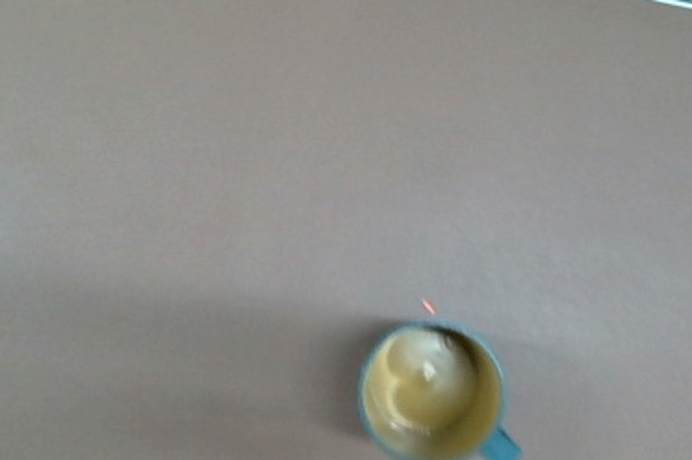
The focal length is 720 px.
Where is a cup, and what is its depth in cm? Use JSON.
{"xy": [433, 379], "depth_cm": 49.1}
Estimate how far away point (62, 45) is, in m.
0.492
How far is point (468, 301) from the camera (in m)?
0.492
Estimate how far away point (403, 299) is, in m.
0.492
